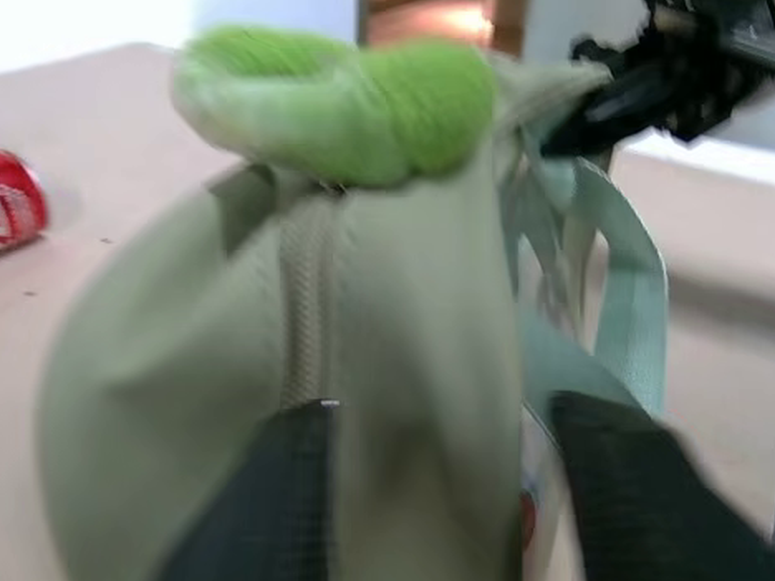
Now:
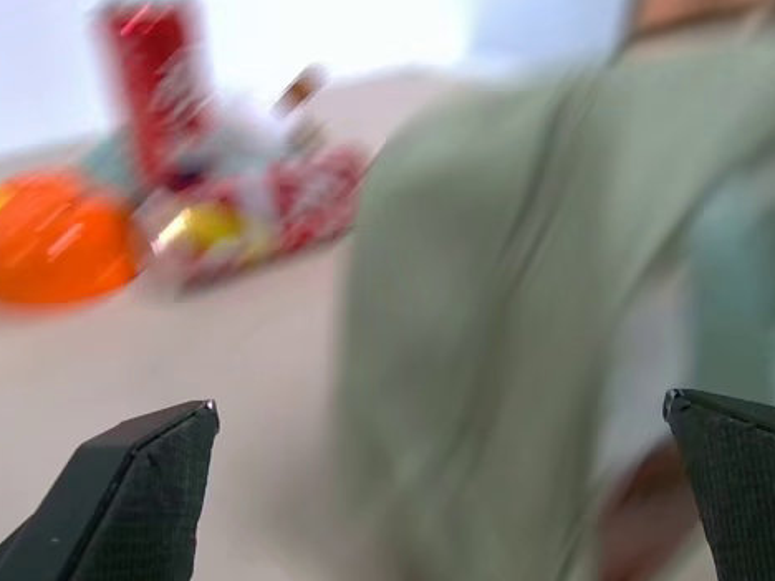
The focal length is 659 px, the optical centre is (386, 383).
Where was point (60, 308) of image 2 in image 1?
out of view
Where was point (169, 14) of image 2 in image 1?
out of view
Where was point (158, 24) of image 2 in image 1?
out of view
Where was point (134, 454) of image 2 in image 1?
on the gripper
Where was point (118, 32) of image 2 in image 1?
out of view
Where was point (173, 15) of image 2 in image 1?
out of view
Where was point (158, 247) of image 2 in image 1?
out of view
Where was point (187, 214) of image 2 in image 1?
out of view
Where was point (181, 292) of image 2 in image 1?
out of view
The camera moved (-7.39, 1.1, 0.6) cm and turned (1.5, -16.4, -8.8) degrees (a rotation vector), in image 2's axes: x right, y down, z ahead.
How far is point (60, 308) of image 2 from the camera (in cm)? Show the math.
Match in image 1: out of view, so can't triangulate
Estimated depth ≈ 36.2 cm
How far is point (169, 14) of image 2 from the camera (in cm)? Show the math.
Match in image 1: out of view, so can't triangulate
Estimated depth ≈ 36.7 cm
